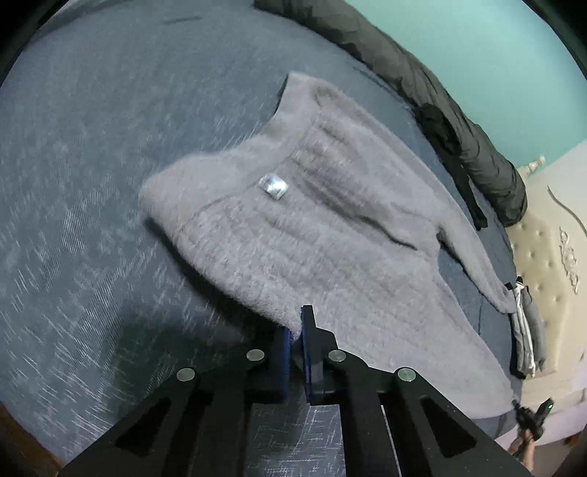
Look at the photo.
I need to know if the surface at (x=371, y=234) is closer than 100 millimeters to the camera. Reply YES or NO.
NO
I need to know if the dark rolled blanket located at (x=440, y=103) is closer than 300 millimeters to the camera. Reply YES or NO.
NO
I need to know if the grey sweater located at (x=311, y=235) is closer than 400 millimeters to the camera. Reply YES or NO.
YES
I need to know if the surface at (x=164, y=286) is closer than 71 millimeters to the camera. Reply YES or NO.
NO
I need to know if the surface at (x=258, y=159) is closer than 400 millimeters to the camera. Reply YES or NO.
YES
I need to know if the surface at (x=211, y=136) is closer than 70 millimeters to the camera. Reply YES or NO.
NO
